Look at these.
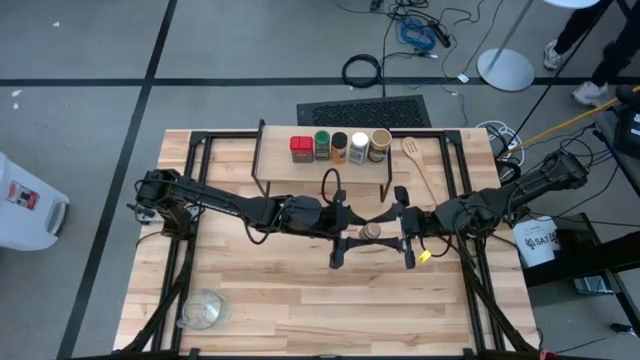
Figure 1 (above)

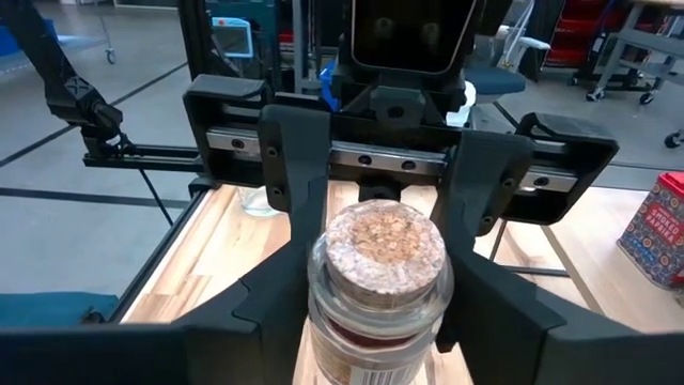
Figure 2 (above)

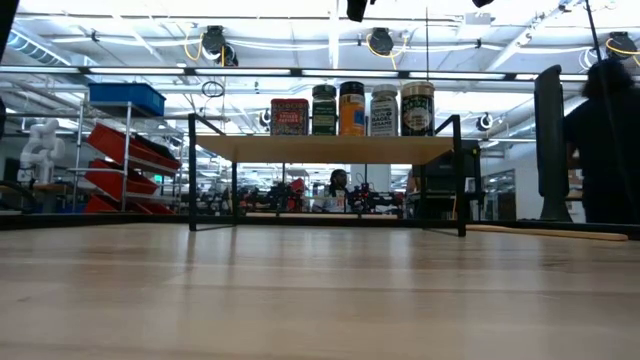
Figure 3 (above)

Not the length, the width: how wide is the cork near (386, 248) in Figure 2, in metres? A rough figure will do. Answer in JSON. {"estimate_m": 0.03}
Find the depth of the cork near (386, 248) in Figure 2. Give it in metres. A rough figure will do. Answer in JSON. {"estimate_m": 0.09}
